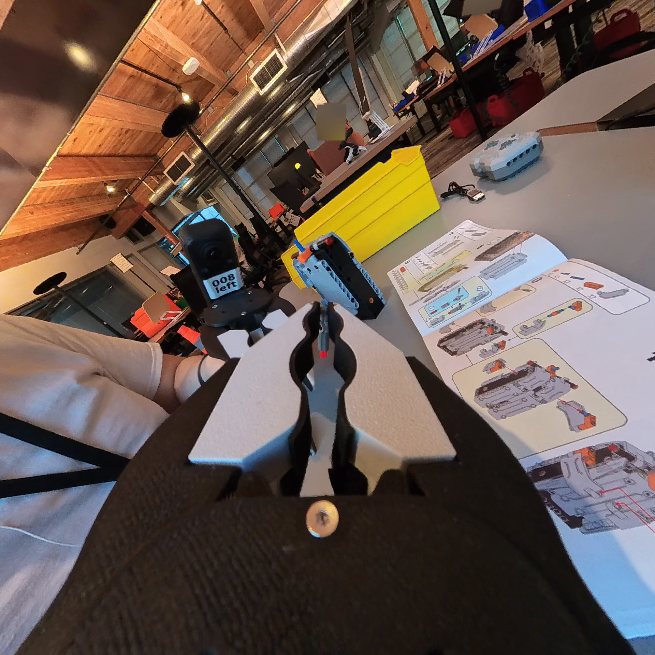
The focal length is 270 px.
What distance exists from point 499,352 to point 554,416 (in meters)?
0.05

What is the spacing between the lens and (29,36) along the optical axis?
2073 mm

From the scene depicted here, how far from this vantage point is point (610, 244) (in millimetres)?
203

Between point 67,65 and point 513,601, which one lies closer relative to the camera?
point 513,601

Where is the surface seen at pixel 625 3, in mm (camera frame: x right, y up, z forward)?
(3541, 3857, 3269)

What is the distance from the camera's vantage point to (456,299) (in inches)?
9.70

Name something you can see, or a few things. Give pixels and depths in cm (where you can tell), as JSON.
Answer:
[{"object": "black cable", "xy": [461, 193]}, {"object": "grey hub", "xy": [507, 159], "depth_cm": 36.6}, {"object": "booklet", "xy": [531, 336], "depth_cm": 18.1}, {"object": "yellow bin", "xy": [368, 212], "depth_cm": 46.0}]

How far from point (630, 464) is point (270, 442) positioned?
151mm

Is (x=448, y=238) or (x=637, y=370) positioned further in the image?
(x=448, y=238)

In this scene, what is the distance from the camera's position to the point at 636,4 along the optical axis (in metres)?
3.07

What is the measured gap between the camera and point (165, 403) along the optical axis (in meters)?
0.43

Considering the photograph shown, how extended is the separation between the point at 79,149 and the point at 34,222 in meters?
1.35

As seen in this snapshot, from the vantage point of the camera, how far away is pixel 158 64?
4006 mm

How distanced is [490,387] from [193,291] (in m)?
2.61

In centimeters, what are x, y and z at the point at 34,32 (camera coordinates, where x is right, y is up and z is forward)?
(-219.2, 220.7, 205.7)

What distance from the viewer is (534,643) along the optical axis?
38 mm

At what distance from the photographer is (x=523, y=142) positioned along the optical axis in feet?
1.18

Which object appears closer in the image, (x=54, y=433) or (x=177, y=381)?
(x=54, y=433)
